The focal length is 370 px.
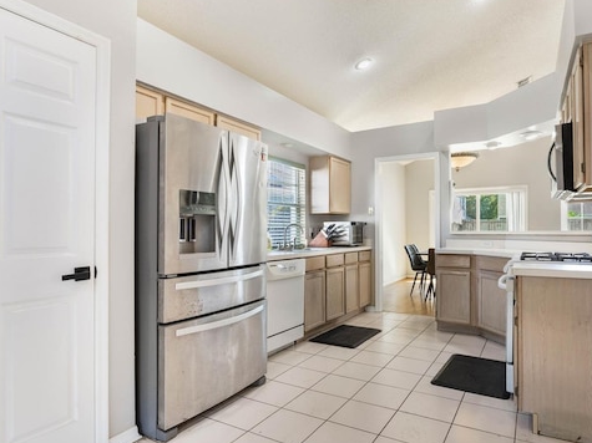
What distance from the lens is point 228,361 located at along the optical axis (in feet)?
7.93

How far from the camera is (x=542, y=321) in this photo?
79.1 inches

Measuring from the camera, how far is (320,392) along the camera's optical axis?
262 cm

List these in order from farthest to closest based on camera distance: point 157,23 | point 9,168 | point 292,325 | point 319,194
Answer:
point 319,194 → point 292,325 → point 157,23 → point 9,168

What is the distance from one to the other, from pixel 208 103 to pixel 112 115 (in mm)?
1105

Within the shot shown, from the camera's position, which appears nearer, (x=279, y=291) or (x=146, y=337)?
(x=146, y=337)

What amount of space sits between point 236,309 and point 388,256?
5.99 metres

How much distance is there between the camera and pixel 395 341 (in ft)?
12.3

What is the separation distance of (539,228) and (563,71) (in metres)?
5.42

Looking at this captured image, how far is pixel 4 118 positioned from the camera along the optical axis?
1640 millimetres

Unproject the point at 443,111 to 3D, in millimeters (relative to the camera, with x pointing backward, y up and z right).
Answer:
(-4458, 1348, 1809)

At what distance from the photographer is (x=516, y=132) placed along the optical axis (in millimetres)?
3876

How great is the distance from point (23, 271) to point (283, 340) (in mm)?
2245

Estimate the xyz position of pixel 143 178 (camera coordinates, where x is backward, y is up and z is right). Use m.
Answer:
(-2.23, 0.25, -0.88)

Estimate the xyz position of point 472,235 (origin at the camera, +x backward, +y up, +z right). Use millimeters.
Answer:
(-4483, -180, 2210)

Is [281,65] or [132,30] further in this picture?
[281,65]

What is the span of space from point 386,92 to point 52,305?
4.38 m

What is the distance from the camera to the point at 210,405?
2.29 meters

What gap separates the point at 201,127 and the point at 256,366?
1682mm

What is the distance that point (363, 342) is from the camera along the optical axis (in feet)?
12.2

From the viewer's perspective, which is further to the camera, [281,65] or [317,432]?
[281,65]

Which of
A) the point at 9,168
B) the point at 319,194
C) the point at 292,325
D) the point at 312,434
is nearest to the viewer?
the point at 9,168

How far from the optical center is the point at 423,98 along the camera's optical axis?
16.7 ft
